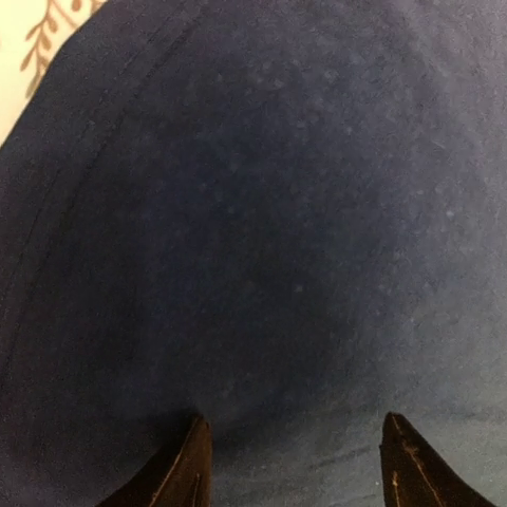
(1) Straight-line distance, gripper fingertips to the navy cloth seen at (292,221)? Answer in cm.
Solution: 6.0
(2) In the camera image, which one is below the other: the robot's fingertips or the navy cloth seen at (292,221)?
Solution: the robot's fingertips
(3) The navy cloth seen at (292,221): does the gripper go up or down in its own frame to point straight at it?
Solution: up
